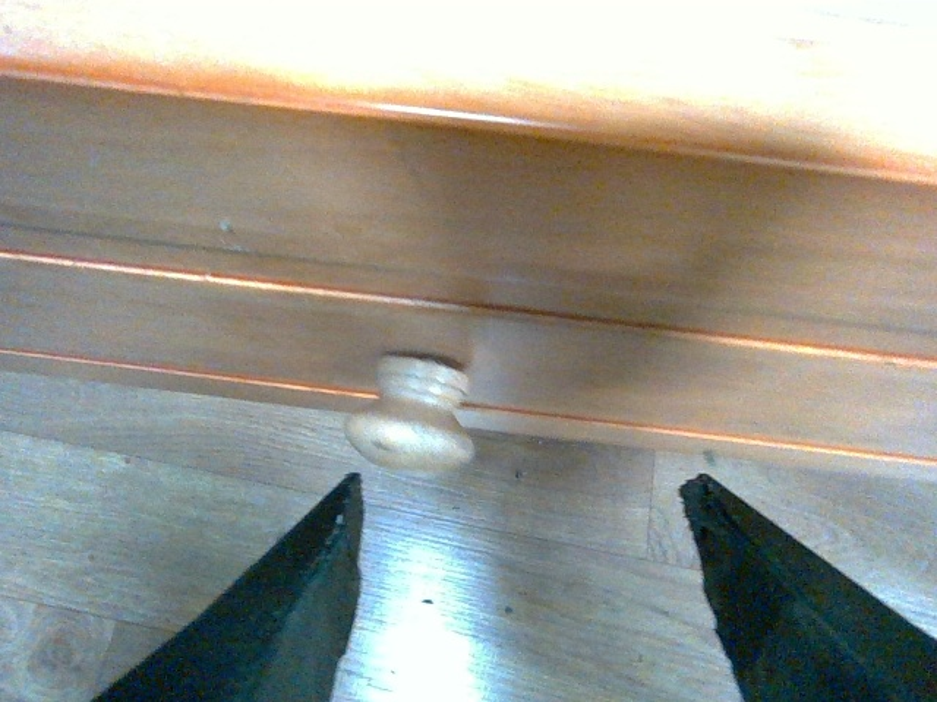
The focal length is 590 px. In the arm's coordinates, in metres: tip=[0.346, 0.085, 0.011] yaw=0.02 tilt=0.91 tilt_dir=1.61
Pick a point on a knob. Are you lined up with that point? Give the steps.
Knob: pixel (409, 419)
Where the gripper would land if lowered straight down: (485, 566)
Gap right in the image ≈ -0.019 m
Gap up in the image ≈ 0.011 m
Image right, in the arm's axes = (cos(yaw), sin(yaw)) = (cos(0.02), sin(0.02)) = (1.000, 0.020)
Image up, in the arm's axes = (-sin(yaw), cos(yaw)) = (-0.020, 1.000)
Move = gap right · image right + gap up · image up = -0.019 · (1.000, 0.020) + 0.011 · (-0.020, 1.000) = (-0.019, 0.011) m
Target = tip + move = (0.346, 0.085) + (-0.019, 0.011) = (0.327, 0.096) m
Distance to move = √((-0.019)² + 0.011²) = 0.022 m
Lined up (within 0.02 m)? 0.022 ≥ 0.02, so no
